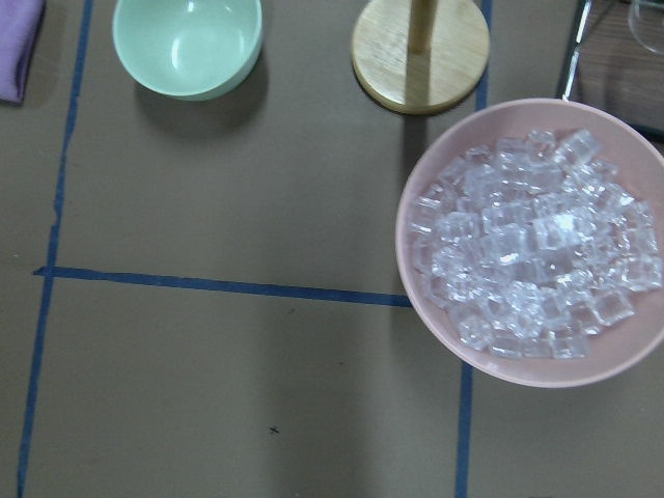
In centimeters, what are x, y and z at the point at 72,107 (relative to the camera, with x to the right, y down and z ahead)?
(-26.4, -14.2, 48.5)

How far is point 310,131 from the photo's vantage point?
0.46m

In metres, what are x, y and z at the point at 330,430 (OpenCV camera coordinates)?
(-0.003, 0.163, 0.429)

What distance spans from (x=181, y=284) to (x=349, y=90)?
9.65 inches

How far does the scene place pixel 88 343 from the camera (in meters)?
0.46

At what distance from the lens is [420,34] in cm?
41.7

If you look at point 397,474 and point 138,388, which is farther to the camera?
point 138,388

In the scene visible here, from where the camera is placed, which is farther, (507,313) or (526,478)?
(526,478)

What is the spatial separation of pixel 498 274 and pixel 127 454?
0.37 metres

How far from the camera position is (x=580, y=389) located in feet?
1.36

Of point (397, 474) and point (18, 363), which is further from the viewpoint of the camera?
point (18, 363)

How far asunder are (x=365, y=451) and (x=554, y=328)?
19.3cm

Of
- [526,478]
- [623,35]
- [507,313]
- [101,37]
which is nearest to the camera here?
[507,313]

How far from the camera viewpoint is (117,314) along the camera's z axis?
1.502ft

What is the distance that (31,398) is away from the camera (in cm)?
45.6

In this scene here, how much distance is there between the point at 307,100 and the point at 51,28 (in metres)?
0.28

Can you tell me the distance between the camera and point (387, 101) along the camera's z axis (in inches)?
17.61

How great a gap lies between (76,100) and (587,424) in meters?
0.57

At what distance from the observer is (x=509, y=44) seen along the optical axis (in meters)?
0.45

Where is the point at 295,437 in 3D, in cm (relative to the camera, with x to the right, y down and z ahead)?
(-3.4, 17.1, 43.1)

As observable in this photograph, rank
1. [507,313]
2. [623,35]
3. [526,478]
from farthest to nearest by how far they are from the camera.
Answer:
[623,35] > [526,478] > [507,313]

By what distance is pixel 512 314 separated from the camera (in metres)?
0.37

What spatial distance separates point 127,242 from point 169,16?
0.724ft
